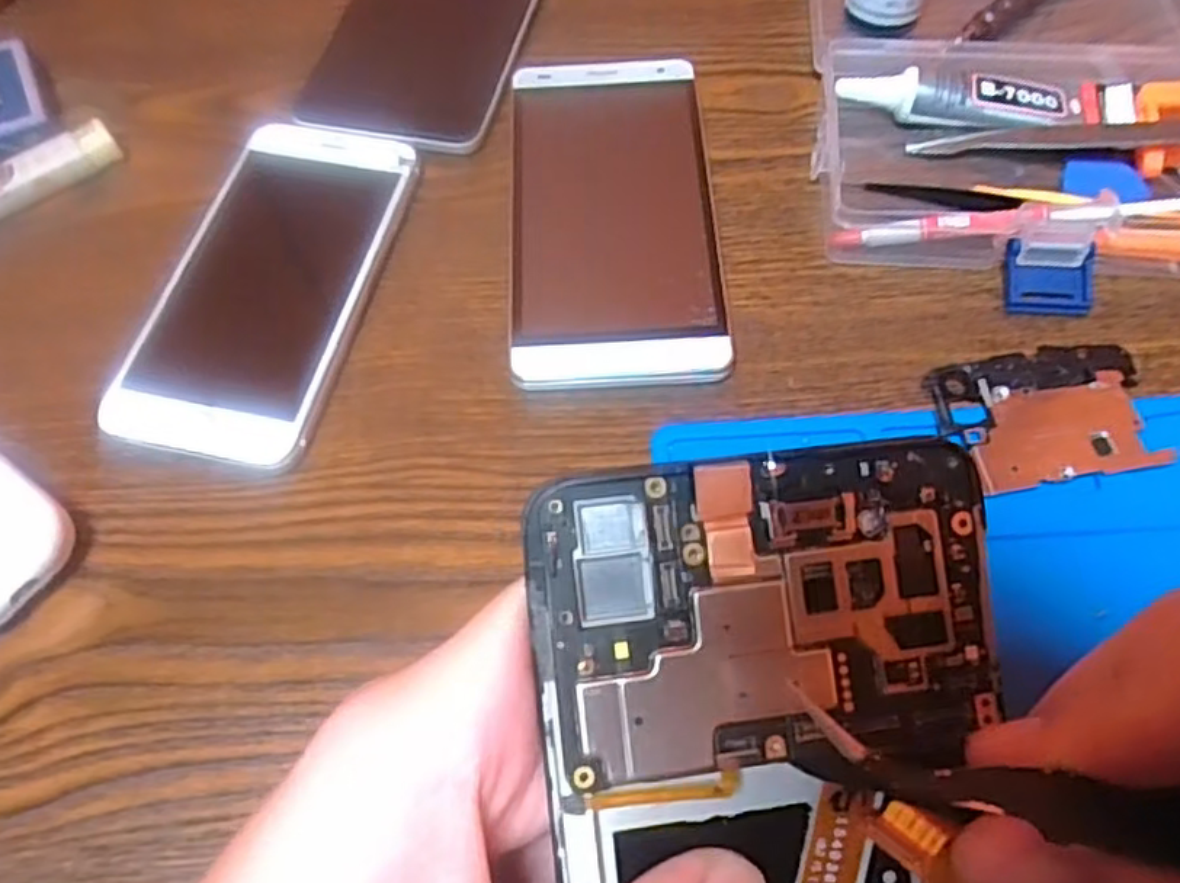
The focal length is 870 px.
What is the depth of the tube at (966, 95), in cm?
31.7
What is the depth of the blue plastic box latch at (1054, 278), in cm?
28.5
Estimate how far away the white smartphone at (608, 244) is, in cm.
30.6
